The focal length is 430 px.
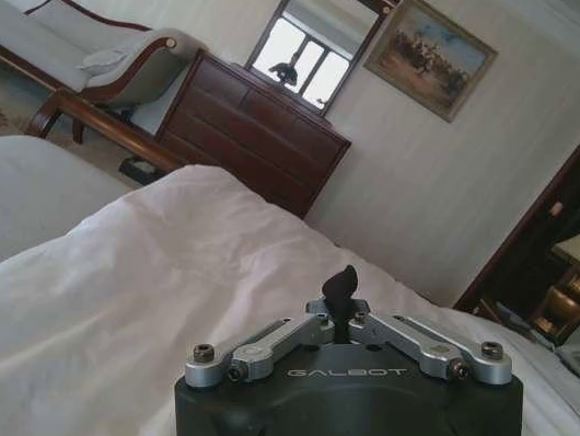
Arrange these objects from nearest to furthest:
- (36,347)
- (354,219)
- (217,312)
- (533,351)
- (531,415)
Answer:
(36,347)
(217,312)
(531,415)
(533,351)
(354,219)

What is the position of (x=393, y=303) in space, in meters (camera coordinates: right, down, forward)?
(0.301, 0.249, 1.245)

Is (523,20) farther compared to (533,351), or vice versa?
(523,20)

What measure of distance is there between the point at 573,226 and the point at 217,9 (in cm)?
303.9

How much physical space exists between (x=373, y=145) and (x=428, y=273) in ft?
3.744

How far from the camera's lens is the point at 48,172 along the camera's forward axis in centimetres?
118.0

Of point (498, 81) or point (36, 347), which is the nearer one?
point (36, 347)

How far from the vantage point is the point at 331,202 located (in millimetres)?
3350

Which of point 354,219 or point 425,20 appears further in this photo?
point 354,219

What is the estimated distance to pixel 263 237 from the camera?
112.2 centimetres

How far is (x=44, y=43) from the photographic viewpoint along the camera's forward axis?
2603mm

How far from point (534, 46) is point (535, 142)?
0.697 meters

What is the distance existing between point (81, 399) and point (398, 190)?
120.69 inches

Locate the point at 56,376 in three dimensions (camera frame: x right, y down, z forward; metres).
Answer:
(-0.235, 0.160, 0.449)

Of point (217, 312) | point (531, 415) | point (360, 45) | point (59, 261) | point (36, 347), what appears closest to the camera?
point (36, 347)

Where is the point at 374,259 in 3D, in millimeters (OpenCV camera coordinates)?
(684, 329, 3453)

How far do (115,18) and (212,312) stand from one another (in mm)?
3008

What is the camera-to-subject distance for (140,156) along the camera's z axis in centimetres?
141.4

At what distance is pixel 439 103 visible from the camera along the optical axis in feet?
10.208

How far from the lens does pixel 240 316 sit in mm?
738

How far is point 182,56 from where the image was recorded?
253.4 cm

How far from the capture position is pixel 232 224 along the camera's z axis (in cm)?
110.6

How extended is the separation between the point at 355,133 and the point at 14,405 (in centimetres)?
300.3
